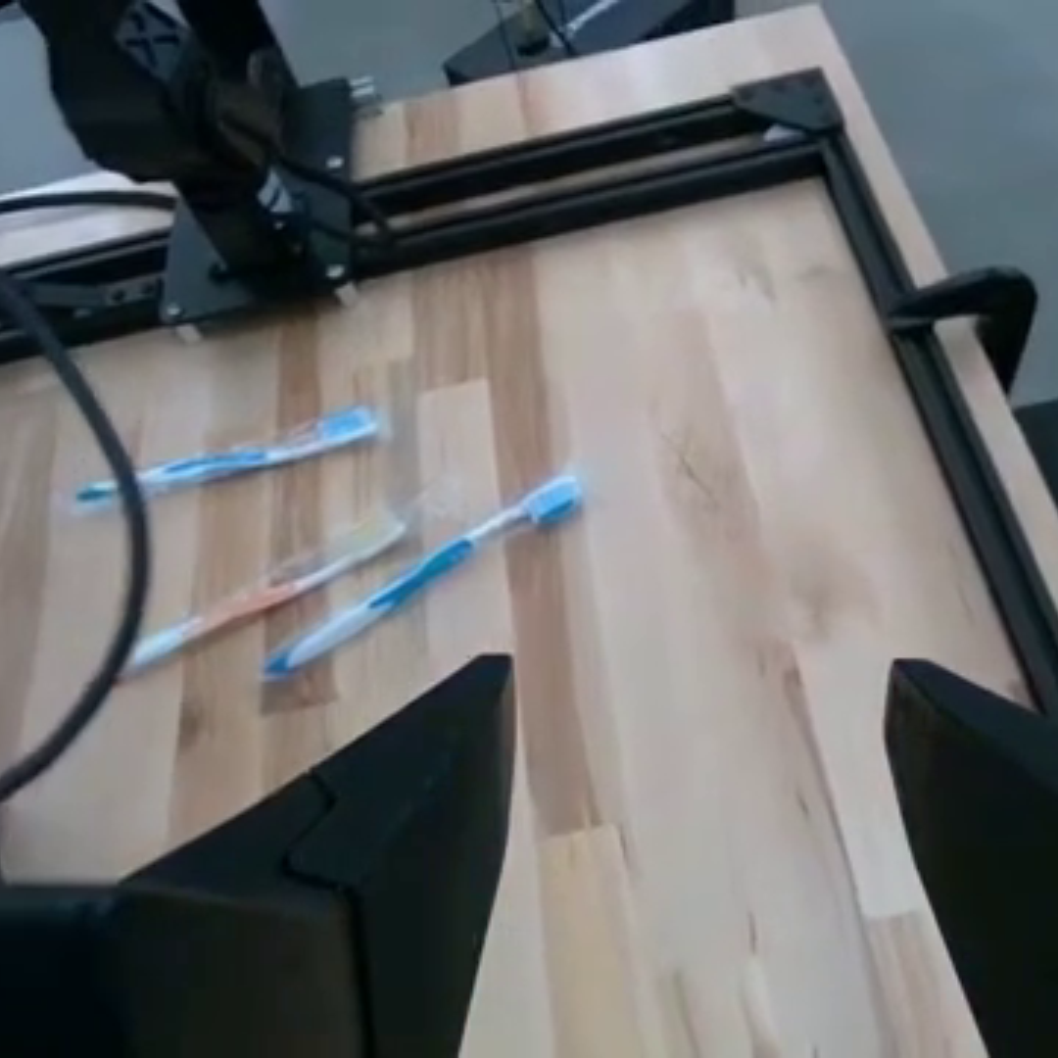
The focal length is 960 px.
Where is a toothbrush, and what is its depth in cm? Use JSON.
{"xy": [548, 504], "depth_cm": 50.0}
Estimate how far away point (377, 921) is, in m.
0.06
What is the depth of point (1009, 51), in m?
1.95
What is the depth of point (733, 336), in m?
0.55
